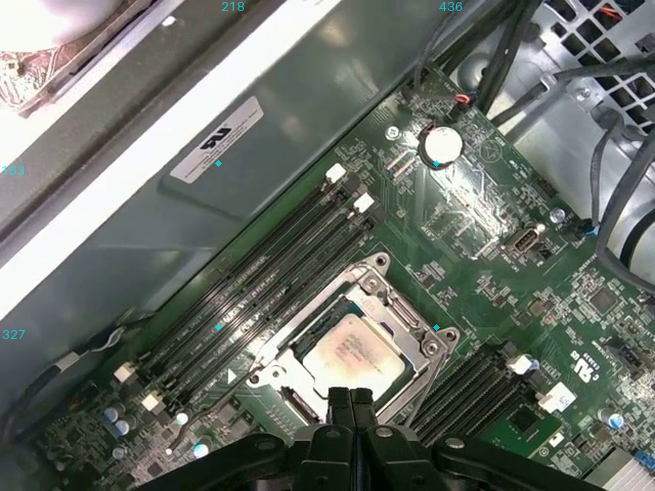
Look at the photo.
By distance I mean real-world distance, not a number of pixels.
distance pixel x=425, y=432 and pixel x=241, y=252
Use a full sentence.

distance from pixel x=425, y=432 to pixel x=241, y=252 is roughly 0.139 m

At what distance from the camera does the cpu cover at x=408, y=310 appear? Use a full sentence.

Along the camera's viewing axis, the cpu cover at x=408, y=310 is 0.215 m out.

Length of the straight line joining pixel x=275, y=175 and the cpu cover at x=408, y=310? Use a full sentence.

In the real scene, pixel x=275, y=175 and the cpu cover at x=408, y=310 are separated by 0.098 m, point to point.

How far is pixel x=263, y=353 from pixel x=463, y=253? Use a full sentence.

Between pixel x=263, y=353 and pixel x=463, y=253, the distance is 0.121 m.

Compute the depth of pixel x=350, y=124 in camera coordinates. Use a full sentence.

From where the picture was taken, pixel x=350, y=124 is about 0.215 m away.

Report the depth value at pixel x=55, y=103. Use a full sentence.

The z-distance from the camera to pixel x=55, y=103 is 0.244 m.

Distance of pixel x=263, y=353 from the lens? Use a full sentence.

In this image, the depth of pixel x=263, y=353 is roughly 0.219 m.

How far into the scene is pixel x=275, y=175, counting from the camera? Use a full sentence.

The estimated depth of pixel x=275, y=175 from the camera is 0.189 m.

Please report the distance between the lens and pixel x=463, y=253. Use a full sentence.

Pixel x=463, y=253 sits 0.221 m from the camera.

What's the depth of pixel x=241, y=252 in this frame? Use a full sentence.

The depth of pixel x=241, y=252 is 0.220 m.

